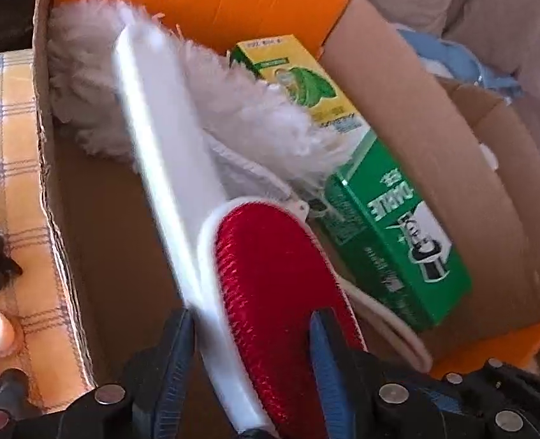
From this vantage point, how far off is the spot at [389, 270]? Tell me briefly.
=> Close to 23cm.
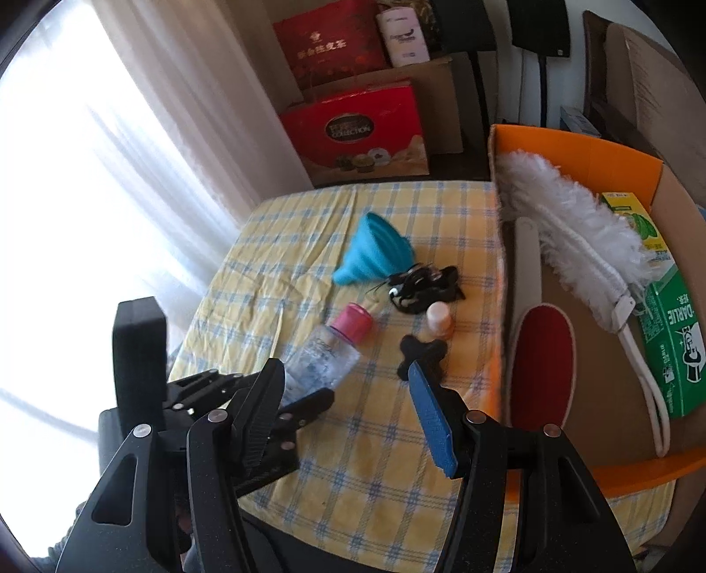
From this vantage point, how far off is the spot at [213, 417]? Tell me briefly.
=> Close to 7cm.
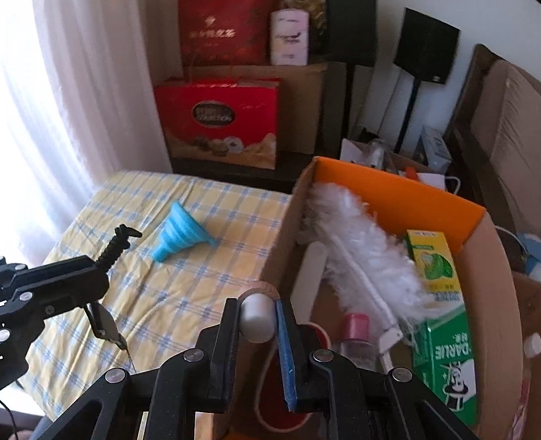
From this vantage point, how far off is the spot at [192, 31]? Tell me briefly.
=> Close to 51cm.
